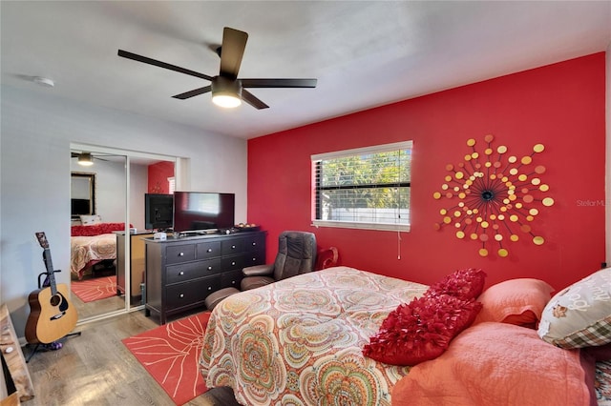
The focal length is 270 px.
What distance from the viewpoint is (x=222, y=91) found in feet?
5.98

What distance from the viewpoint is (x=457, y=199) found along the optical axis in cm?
262

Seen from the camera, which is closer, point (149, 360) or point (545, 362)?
point (545, 362)

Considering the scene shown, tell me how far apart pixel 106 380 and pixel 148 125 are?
2885 mm

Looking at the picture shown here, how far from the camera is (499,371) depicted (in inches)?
37.0

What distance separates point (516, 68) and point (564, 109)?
1.62 feet

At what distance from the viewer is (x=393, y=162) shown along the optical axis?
309 centimetres

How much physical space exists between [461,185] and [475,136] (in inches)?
18.5

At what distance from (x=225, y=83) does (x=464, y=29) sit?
5.27 feet

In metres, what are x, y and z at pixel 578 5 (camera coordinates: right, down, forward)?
(1.55, -1.12, 1.51)

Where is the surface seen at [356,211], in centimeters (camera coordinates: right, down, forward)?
(65, 10, 341)

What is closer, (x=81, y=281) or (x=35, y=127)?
(x=35, y=127)

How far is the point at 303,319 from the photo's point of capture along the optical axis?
5.46ft

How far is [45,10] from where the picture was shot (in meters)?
1.56

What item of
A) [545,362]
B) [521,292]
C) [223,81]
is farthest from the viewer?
[223,81]

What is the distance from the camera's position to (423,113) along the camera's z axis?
2.82 meters

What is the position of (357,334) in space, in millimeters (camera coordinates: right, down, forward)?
(290, 733, 1488)

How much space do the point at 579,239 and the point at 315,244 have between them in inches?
97.6

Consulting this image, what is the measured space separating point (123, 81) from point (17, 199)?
162 cm

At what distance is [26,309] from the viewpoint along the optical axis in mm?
2701

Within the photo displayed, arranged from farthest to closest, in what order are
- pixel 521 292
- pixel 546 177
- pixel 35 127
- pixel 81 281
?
pixel 81 281
pixel 35 127
pixel 546 177
pixel 521 292

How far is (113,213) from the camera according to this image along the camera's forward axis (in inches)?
137

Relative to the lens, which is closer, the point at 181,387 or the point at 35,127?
the point at 181,387
